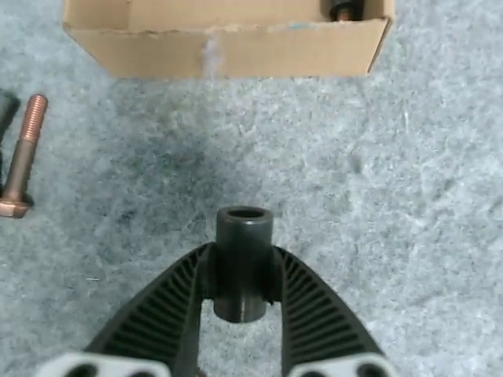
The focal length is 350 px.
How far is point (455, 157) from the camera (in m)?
0.19
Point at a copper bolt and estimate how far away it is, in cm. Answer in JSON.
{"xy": [14, 207], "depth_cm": 19.6}
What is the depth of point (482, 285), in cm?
17.7
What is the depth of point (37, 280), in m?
0.20
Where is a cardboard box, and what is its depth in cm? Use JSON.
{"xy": [138, 38], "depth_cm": 16.9}
